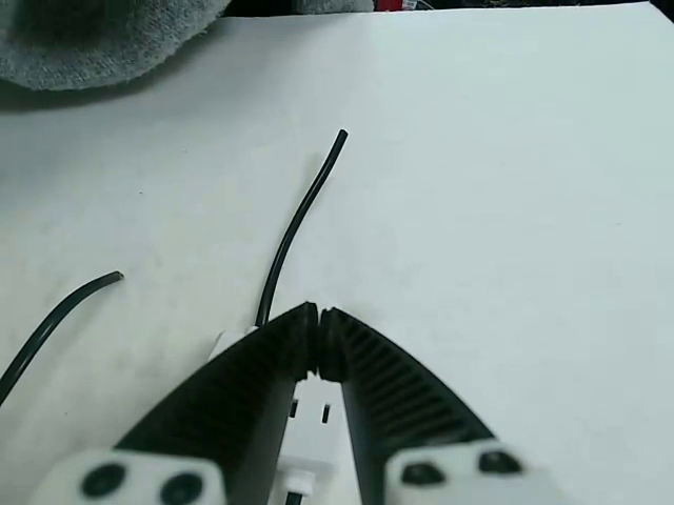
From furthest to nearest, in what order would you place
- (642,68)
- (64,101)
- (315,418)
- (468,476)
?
1. (642,68)
2. (64,101)
3. (315,418)
4. (468,476)

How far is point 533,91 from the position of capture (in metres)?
0.34

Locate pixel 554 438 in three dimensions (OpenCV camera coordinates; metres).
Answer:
(0.092, 0.079, 0.198)

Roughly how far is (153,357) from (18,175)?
14.2cm

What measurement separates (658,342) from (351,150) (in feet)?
0.60

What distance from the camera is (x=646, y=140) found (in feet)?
1.04

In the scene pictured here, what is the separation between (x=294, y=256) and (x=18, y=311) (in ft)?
0.41

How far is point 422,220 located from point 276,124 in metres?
0.11

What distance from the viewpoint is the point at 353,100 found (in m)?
0.31

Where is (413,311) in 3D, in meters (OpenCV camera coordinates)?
(0.038, 0.031, 0.221)

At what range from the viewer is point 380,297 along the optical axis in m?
0.22

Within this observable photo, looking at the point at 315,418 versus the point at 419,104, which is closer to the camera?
the point at 315,418

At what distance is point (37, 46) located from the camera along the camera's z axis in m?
0.24

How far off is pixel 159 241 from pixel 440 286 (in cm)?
14.0

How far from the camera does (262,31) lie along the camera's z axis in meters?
0.35

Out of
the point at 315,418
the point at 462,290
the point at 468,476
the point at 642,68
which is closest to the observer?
the point at 468,476

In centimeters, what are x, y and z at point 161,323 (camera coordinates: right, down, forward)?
(-7.5, 3.4, 21.1)

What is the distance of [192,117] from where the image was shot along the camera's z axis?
29.2cm

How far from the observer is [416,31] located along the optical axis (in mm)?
364

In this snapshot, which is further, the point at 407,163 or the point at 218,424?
the point at 407,163

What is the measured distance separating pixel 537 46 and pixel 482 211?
18.6 centimetres

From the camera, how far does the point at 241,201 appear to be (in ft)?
0.83

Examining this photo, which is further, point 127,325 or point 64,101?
point 64,101
